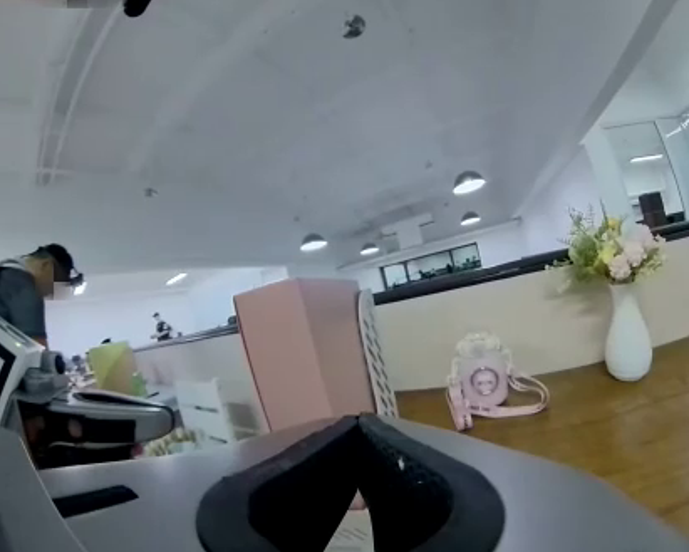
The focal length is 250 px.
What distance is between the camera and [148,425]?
16.3 cm

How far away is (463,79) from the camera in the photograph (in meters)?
2.62

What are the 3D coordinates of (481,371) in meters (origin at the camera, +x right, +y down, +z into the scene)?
(0.266, 0.183, 0.429)

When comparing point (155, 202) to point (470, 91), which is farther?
point (155, 202)

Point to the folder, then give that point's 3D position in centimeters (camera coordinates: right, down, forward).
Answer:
(299,354), at (-3.4, 5.8, 18.0)

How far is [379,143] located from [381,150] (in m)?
0.16

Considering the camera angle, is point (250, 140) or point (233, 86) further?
point (250, 140)

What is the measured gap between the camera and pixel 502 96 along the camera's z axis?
2.79 meters

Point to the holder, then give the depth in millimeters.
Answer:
[376,354], 356 millimeters

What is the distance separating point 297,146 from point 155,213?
2404mm

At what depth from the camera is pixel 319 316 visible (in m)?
0.21

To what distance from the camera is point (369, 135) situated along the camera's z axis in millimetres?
3553

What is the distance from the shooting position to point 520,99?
256.1 centimetres

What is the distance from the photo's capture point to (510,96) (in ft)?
9.10

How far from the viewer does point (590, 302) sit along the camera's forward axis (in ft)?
1.41

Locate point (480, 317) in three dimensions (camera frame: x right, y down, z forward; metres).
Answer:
(0.334, 0.101, 0.567)

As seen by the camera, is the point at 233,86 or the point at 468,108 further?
the point at 468,108

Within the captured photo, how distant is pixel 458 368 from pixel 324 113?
3555mm

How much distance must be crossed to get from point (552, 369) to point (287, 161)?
4.11m
